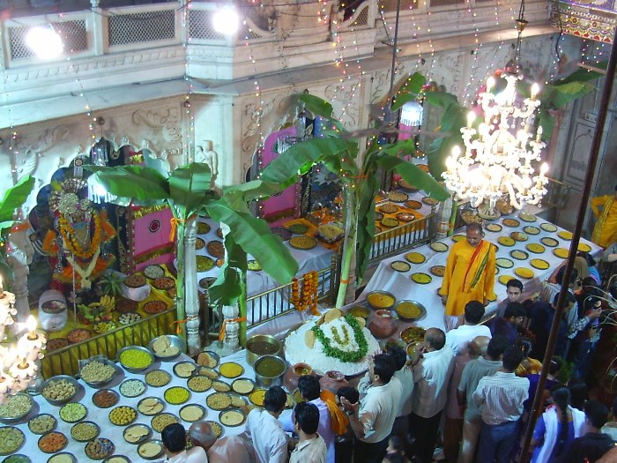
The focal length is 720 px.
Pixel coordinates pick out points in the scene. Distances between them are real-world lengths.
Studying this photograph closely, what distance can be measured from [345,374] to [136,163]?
3748mm

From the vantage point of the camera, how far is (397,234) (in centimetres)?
978

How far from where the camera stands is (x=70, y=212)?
8.29 m

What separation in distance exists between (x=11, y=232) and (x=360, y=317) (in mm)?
3928

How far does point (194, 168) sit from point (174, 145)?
0.57 metres

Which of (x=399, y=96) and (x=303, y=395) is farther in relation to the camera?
(x=399, y=96)

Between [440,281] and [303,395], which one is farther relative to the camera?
[440,281]

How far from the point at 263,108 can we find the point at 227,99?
0.48m

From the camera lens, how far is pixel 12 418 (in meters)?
6.29

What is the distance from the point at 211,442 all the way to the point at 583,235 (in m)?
8.81

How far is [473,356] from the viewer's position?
6281 millimetres

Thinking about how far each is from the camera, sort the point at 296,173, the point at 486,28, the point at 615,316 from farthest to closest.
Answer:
the point at 486,28
the point at 615,316
the point at 296,173

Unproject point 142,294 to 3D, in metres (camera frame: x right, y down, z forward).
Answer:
(-2.05, 0.78, 8.88)

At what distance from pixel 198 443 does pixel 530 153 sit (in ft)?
13.2

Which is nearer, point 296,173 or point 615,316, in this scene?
point 296,173

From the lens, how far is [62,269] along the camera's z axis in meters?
8.55

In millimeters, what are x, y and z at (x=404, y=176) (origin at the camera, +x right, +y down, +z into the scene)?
(1010, -577, 7598)

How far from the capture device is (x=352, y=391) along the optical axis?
5688 millimetres

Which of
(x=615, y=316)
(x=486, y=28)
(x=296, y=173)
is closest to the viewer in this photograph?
(x=296, y=173)

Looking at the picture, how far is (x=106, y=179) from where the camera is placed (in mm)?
6031

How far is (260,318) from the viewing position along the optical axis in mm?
8289

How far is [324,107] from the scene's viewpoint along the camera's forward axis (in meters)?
7.60

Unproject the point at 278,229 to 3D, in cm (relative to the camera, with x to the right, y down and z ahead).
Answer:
(-41, -2, 990)
